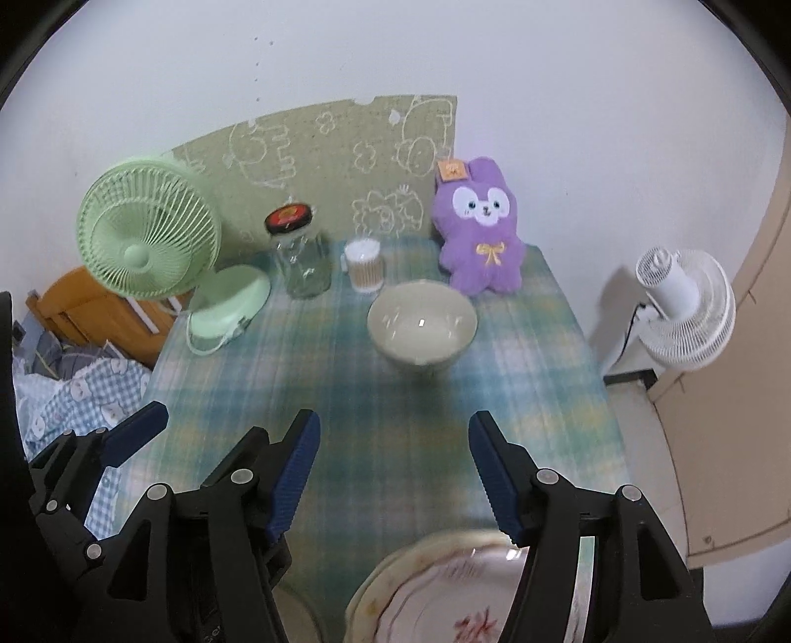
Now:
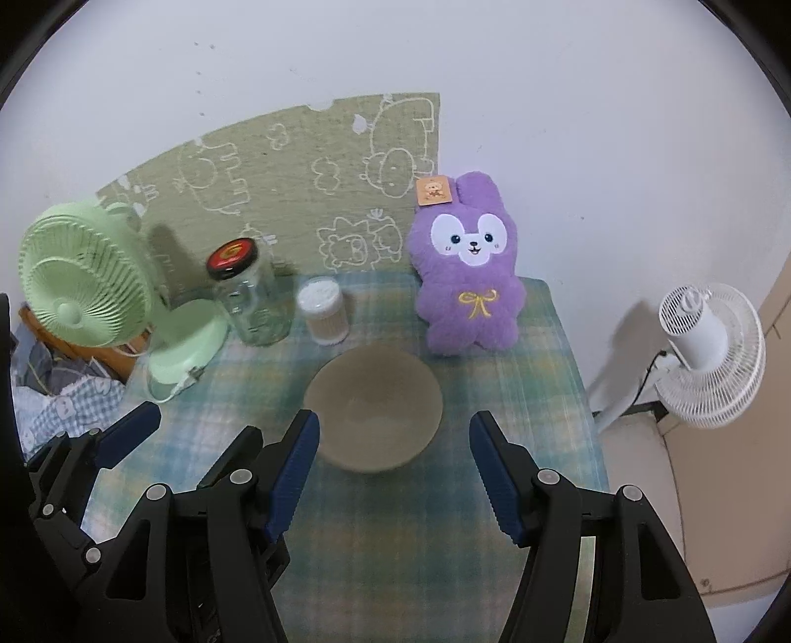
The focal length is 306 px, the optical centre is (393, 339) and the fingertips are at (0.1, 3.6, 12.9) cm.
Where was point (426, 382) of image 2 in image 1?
[460, 303]
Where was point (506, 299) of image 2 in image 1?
[512, 252]
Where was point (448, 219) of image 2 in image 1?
[465, 191]
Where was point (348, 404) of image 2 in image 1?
[395, 324]
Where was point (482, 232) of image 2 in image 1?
[491, 200]
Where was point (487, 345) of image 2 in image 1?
[498, 288]
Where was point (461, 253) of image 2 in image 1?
[476, 216]
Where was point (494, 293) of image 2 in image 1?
[503, 246]
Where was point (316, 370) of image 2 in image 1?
[361, 311]
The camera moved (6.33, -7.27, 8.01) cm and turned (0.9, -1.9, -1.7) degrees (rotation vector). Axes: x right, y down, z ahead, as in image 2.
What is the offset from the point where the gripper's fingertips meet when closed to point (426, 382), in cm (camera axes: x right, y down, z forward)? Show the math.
Same point in image 1: (460, 303)
Lens distortion: small
With the camera's turn undone = (460, 303) rotated by (-0.9, 1.9, 1.7) degrees = (472, 310)
Parallax in y = 310 - 382 = -72 px
Pixels from centre = 310 - 339 = -29 px
Depth = (focal length · move down - pixels from centre · move ahead) / parallax = (306 · (-7.27) - (-29) · 8.01) / (-72) = (-2224.62 - (-232.29)) / (-72) = -1992.33 / (-72) = 27.7 cm
Right of the camera = (x - centre x) · depth / focal length = (426 - 393) · 27.7 / 306 = 3.0 cm
Down from the camera = (y - centre y) · depth / focal length = (382 - 339) · 27.7 / 306 = 3.9 cm
Offset = (right, down, depth) - fingertips = (3.0, 3.9, 27.7) - (0.1, 3.6, 12.9) = (2.9, 0.3, 14.8) cm
If I closed now, would that point be between the fingertips? no
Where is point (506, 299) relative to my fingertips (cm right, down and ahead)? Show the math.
Same point in image 1: (512, 252)
Lens distortion: too large to triangulate
Estimated depth ≈ 33.3 cm
Right of the camera ≈ 12.9 cm
Down from the camera ≈ -4.5 cm
Offset = (right, down, depth) - fingertips = (12.9, -4.5, 33.3) - (0.1, 3.6, 12.9) = (12.8, -8.1, 20.4) cm
If I closed now, would that point be between the fingertips? no
